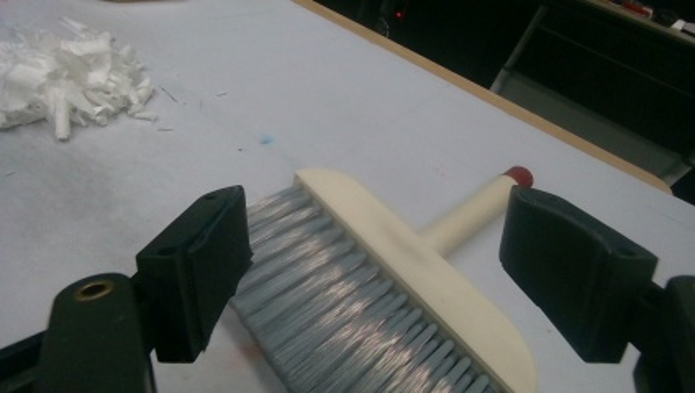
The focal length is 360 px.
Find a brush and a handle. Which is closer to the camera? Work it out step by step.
Brush: at (367, 320), depth: about 17.1 cm
Handle: at (484, 207), depth: about 26.4 cm
Comparison: 17.1 < 26.4
Answer: brush
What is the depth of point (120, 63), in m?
0.25
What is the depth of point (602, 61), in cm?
133.9
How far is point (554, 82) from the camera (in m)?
1.48
